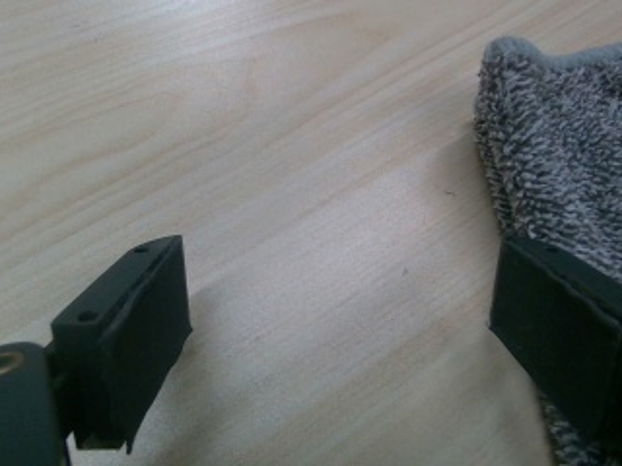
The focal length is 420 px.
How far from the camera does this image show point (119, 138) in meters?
0.133

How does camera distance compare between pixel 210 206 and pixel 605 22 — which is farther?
pixel 605 22

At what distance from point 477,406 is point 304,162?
0.085 m

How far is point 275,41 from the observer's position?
0.158m

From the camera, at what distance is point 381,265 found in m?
0.123

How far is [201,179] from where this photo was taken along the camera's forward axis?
13.0cm

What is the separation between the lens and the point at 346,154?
0.454 feet

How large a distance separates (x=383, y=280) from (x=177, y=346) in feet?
0.195

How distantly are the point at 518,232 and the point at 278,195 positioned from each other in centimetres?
6.8

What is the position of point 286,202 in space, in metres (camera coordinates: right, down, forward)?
(-0.008, -0.009, 0.129)

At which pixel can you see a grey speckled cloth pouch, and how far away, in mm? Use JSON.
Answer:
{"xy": [609, 164], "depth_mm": 119}

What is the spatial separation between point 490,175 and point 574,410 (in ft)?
0.256

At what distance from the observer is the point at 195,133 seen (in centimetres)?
13.7

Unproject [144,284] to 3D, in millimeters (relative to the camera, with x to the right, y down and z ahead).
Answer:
(-29, 9, 74)

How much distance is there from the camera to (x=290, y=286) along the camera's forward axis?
0.118 meters

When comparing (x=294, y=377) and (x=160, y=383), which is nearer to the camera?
(x=160, y=383)

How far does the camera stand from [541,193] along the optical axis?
0.107 m

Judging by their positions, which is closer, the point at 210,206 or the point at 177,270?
the point at 177,270
